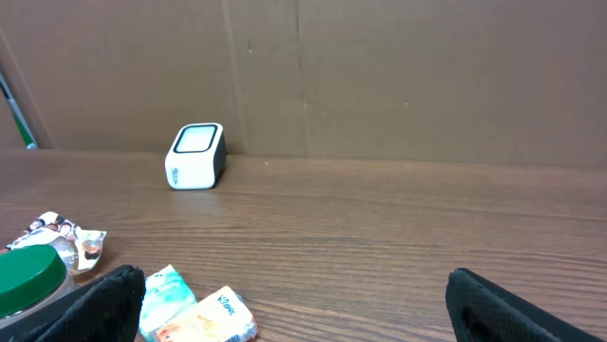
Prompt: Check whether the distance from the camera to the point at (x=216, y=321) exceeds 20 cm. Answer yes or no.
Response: Yes

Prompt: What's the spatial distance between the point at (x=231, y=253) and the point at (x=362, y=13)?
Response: 43.3 cm

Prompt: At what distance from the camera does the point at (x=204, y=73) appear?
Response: 64.3 cm

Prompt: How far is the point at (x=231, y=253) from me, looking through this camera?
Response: 39.4 cm

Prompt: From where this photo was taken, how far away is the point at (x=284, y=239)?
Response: 41.0 cm

